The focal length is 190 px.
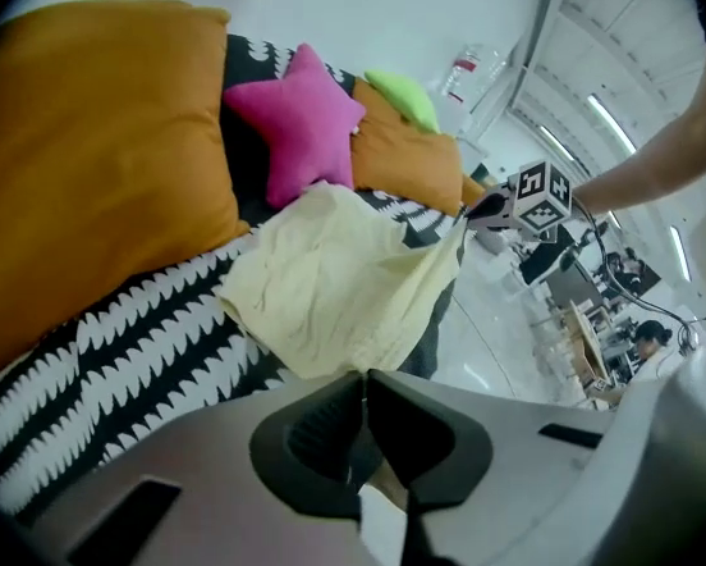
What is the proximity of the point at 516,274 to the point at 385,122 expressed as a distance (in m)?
2.724

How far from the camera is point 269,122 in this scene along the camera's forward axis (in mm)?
283

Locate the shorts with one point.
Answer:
[340,290]

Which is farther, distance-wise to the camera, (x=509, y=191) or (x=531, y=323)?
(x=531, y=323)

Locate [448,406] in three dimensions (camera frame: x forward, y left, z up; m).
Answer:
(0.065, -0.037, -0.050)

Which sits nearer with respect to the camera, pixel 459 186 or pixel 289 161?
pixel 289 161

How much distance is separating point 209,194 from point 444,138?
0.801m

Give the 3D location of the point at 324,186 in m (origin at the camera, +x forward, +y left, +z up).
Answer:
(0.343, 0.056, 0.183)

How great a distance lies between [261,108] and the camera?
0.857 feet

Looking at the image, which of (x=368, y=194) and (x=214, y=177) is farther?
(x=368, y=194)

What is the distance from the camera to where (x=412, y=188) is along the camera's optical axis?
1.877ft

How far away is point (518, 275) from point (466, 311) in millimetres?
1817

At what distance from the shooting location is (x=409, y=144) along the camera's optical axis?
51.0cm

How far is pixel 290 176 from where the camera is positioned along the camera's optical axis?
0.350 m

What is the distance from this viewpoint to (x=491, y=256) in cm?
205.0

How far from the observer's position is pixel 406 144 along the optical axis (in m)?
0.505

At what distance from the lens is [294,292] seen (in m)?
0.238

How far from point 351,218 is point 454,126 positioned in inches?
49.74
